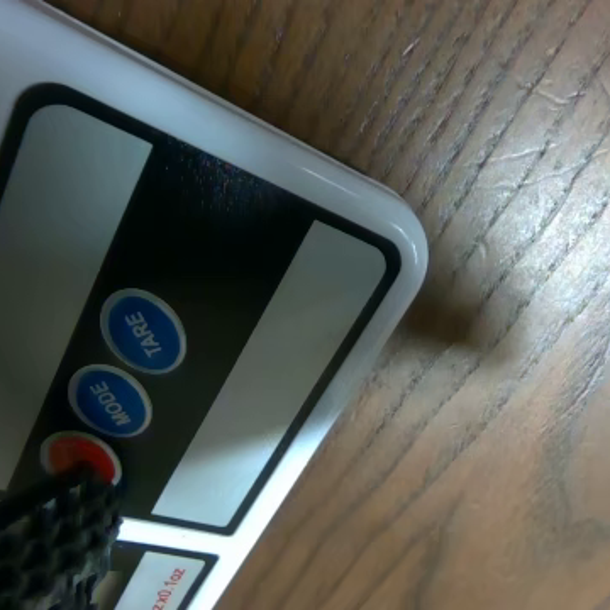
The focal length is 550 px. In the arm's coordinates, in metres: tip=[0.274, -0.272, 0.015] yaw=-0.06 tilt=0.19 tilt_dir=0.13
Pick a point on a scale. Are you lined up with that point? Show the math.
Scale: pixel (127, 278)
Going straight down, the gripper lands at: (347, 410)
Offset right in the image ≈ -0.034 m
Offset up in the image ≈ 0.041 m
Image right, in the arm's axes = (cos(yaw), sin(yaw)) = (cos(-0.06), sin(-0.06)) = (0.998, -0.060)
Image up, in the arm's axes = (-sin(yaw), cos(yaw)) = (0.060, 0.998)
Move = offset right × image right + offset up × image up = -0.034 × (0.998, -0.060) + 0.041 × (0.060, 0.998) = (-0.031, 0.043) m
New position = tip + move = (0.274, -0.272) + (-0.031, 0.043) = (0.243, -0.229) m
Length of the move = √((-0.031)² + 0.043²) = 0.053 m
Lined up (within 0.02 m)? 0.053 ≥ 0.02, so no
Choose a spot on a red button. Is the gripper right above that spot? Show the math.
Red button: pixel (72, 448)
Going straight down, the gripper lands at: (347, 410)
Offset right in the image ≈ -0.048 m
Offset up in the image ≈ 0.011 m (measured in the arm's xy plane; from this camera angle, the point appears below the landing spot)
Image right, in the arm's axes = (cos(yaw), sin(yaw)) = (cos(-0.06), sin(-0.06)) = (0.998, -0.060)
Image up, in the arm's axes = (-sin(yaw), cos(yaw)) = (0.060, 0.998)
Move = offset right × image right + offset up × image up = -0.048 × (0.998, -0.060) + 0.011 × (0.060, 0.998) = (-0.047, 0.014) m
New position = tip + move = (0.274, -0.272) + (-0.047, 0.014) = (0.227, -0.258) m
Length of the move = √((-0.047)² + 0.014²) = 0.049 m
Lined up (within 0.02 m)? 0.049 ≥ 0.02, so no
